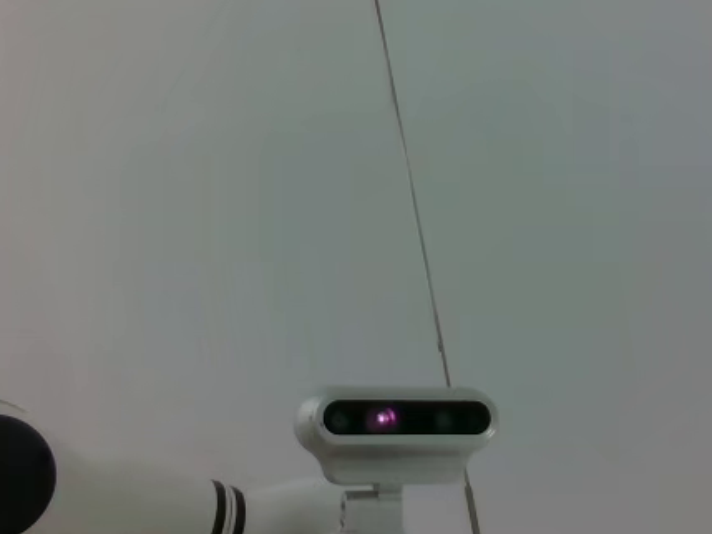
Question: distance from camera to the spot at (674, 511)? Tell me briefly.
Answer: Depth: 864 millimeters.

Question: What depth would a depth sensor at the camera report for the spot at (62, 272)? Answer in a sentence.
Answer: It's roughly 864 millimeters from the lens.

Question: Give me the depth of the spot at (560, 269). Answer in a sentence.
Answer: That's 867 millimeters.

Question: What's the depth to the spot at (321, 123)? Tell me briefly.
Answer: Approximately 867 millimeters.

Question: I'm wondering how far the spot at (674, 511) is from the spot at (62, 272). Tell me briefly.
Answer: Straight line: 560 millimeters.

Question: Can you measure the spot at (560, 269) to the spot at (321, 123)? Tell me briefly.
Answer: About 243 millimeters, straight-line.

